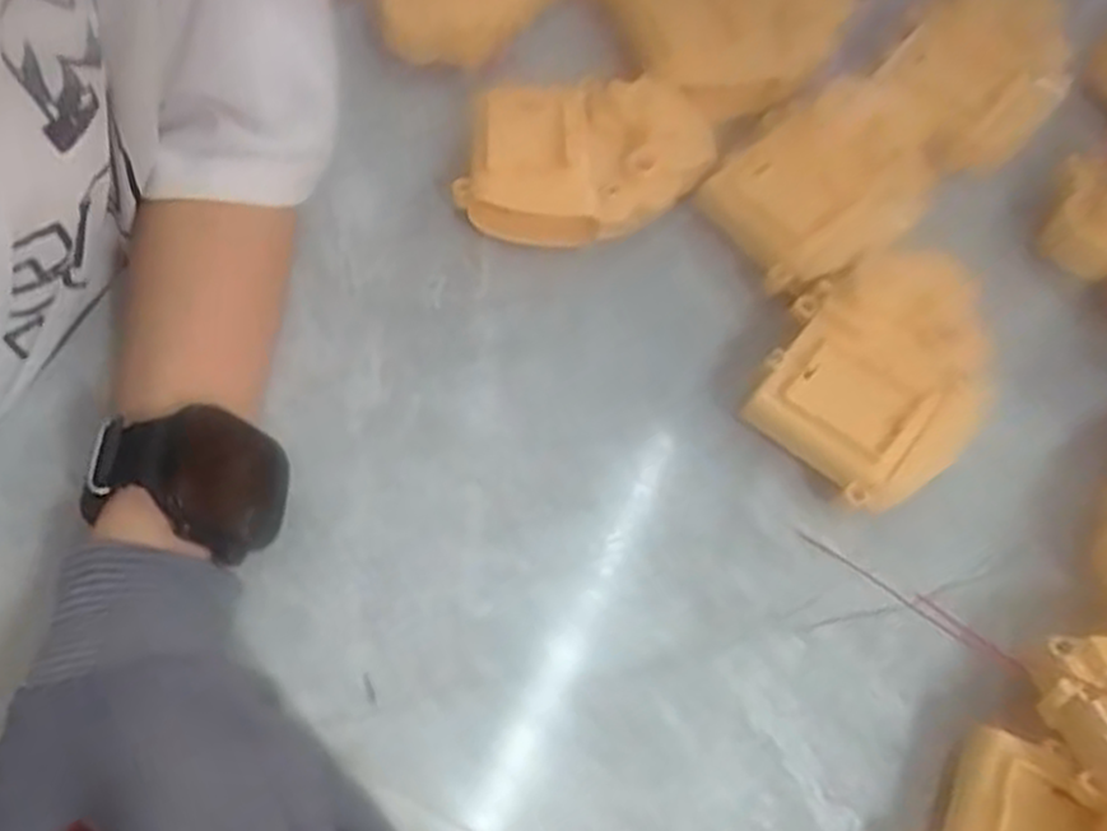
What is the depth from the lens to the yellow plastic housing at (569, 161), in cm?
40.6
